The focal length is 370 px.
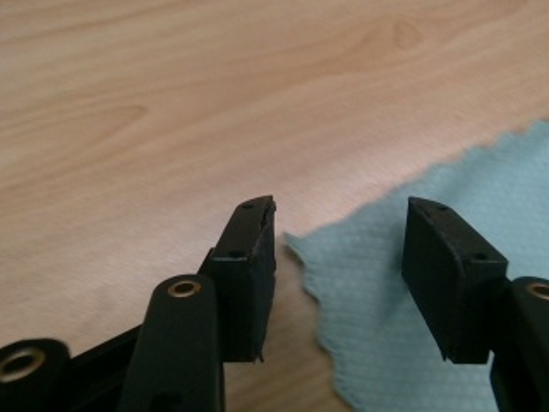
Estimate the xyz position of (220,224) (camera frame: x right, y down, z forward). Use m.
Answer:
(-0.017, 0.006, 0.119)

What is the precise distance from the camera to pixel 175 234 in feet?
0.390

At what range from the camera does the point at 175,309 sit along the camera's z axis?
63 mm

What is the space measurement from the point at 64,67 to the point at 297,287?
12.3 centimetres

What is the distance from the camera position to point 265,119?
0.134m

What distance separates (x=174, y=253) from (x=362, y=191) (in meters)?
0.063

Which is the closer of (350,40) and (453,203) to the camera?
(453,203)

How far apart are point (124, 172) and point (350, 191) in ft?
0.249

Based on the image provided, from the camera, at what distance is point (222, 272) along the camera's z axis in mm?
72

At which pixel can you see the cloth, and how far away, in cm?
(522, 198), 11.6 cm

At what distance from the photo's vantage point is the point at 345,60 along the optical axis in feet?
0.468

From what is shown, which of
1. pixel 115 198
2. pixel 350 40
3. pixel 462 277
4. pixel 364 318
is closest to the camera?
pixel 462 277

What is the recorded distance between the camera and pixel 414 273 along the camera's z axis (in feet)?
0.286

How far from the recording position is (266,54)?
14.6cm

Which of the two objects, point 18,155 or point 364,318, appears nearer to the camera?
point 364,318

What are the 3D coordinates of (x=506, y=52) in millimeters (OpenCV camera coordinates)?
(92, -61, 140)

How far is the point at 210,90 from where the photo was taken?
0.461 ft

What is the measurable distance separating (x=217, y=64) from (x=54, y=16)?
0.242 feet
